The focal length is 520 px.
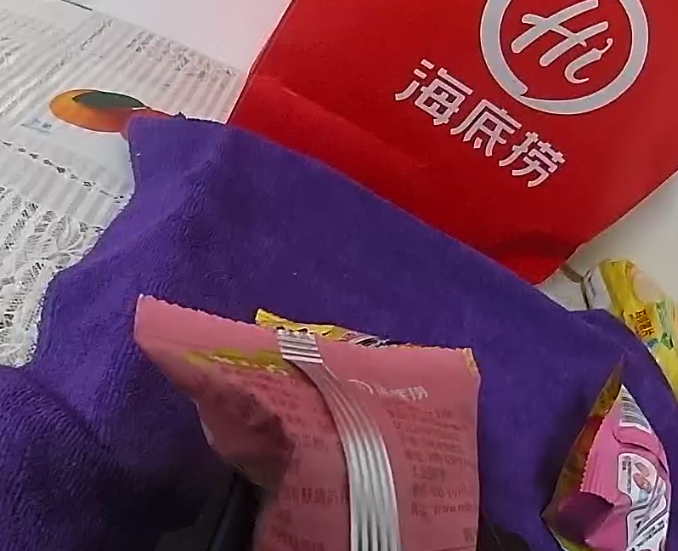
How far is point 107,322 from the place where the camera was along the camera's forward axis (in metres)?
0.139

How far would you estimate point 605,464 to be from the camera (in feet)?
0.562

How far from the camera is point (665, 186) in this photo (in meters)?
0.394

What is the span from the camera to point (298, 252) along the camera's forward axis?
0.224 m

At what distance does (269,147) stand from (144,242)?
0.296ft

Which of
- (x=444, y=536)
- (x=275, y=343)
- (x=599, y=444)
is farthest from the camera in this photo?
(x=599, y=444)

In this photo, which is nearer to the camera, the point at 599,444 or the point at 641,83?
the point at 599,444

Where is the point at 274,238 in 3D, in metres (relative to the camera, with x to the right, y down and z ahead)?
(-0.027, -0.016, 0.218)

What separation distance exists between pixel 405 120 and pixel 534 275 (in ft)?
0.463

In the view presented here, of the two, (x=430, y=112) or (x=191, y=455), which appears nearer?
(x=191, y=455)

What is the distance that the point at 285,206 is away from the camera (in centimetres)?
22.7

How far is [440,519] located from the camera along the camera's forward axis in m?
0.083

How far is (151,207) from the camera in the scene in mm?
186

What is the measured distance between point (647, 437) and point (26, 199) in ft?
0.919

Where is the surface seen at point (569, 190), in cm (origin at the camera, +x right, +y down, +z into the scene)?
(13.0, -5.1, 27.5)

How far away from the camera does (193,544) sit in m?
0.080

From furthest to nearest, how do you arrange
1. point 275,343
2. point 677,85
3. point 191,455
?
point 677,85 > point 191,455 > point 275,343

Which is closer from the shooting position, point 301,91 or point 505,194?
point 301,91

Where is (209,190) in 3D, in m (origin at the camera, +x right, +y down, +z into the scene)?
(-0.049, -0.033, 0.194)

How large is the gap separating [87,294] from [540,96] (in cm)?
21.9

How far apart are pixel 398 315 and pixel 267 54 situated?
143mm

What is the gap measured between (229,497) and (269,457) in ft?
0.047

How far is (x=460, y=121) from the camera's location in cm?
25.3
